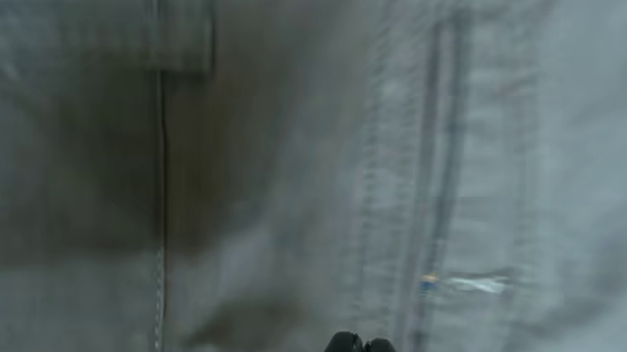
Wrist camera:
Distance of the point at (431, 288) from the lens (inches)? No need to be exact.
Close to 6 in.

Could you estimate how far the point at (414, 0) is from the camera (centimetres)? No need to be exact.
Roughly 14 cm.

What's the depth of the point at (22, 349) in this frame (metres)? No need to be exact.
0.15 m.

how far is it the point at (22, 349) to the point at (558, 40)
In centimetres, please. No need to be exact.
It comes to 17 cm.

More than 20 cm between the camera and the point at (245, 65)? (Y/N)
N

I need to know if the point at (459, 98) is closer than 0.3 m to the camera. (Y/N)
Y

